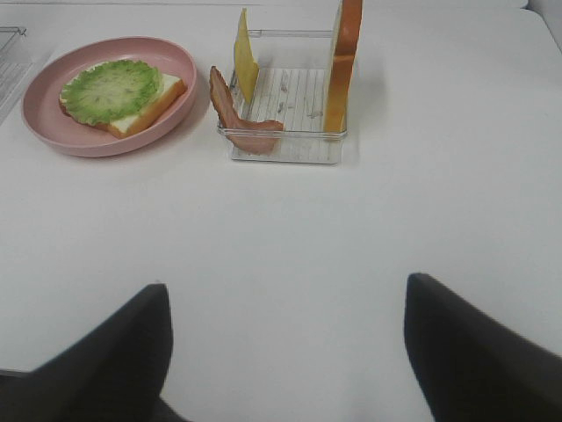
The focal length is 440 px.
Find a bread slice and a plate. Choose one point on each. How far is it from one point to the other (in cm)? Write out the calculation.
Bread slice: at (348, 18), depth ≈ 41.5 cm
Plate: at (73, 138), depth ≈ 50.4 cm
Difference across the image ≈ 31.7 cm
Depth difference = 50.4 − 41.5 = 8.9 cm
Distance = √(difference across the image² + depth difference²) = √(31.7² + 8.9²) = 32.9 cm
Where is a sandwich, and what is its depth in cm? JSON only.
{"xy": [118, 97], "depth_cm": 51.3}
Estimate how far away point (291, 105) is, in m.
0.537
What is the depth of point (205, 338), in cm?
35.7
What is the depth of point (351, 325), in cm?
35.7
